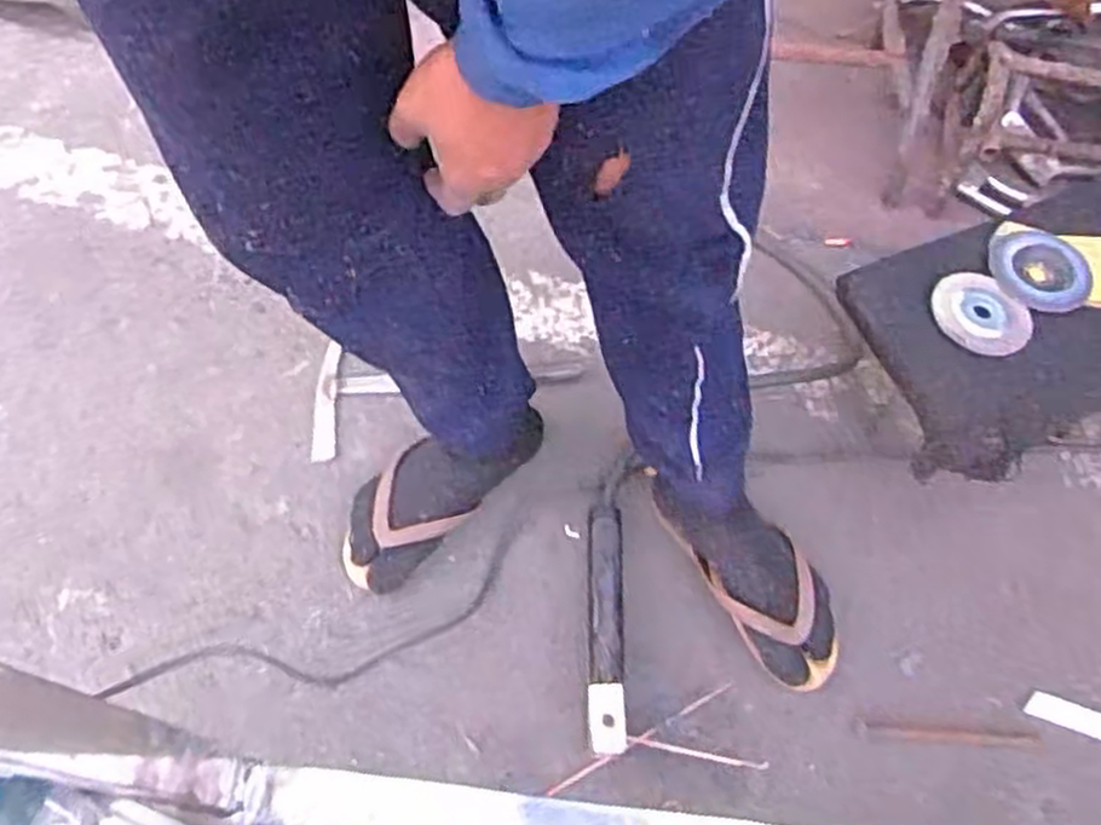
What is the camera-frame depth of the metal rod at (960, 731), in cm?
84.1
